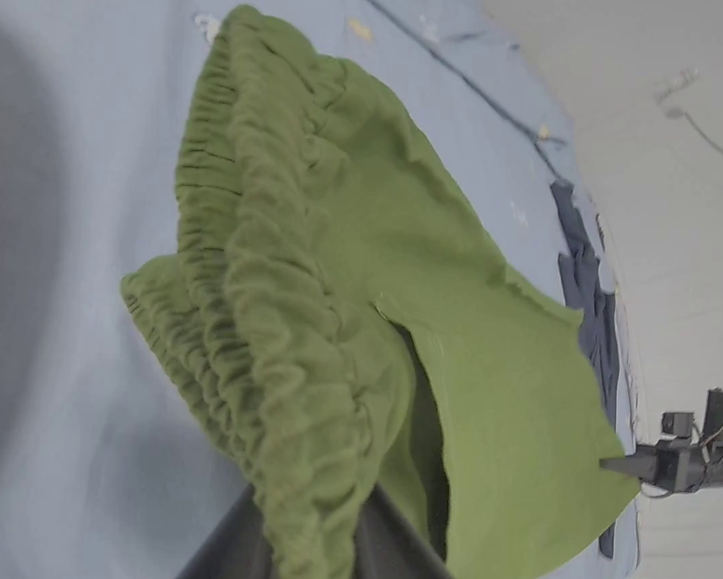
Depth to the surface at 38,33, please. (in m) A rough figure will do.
0.10
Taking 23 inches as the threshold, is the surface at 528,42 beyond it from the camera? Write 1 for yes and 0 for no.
1
